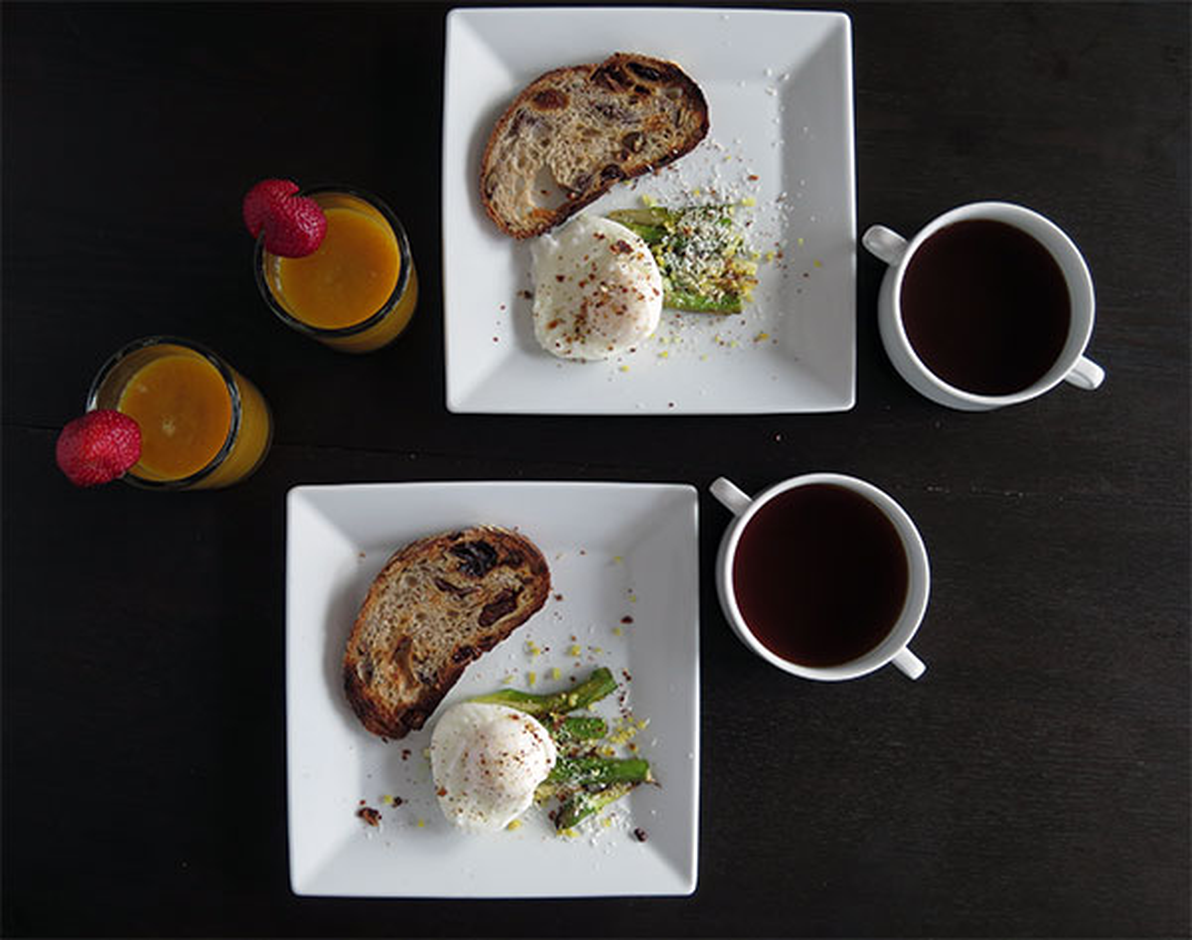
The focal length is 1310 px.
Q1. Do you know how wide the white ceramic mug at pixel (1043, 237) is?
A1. About 10.4 centimeters.

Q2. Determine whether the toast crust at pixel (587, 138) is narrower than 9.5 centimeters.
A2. Yes.

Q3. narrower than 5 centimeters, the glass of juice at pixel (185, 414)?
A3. No.

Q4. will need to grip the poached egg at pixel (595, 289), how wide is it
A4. About 6.9 centimeters.

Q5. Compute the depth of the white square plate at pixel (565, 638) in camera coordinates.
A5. About 66.2 centimeters.

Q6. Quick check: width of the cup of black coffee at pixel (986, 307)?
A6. About 10.4 centimeters.

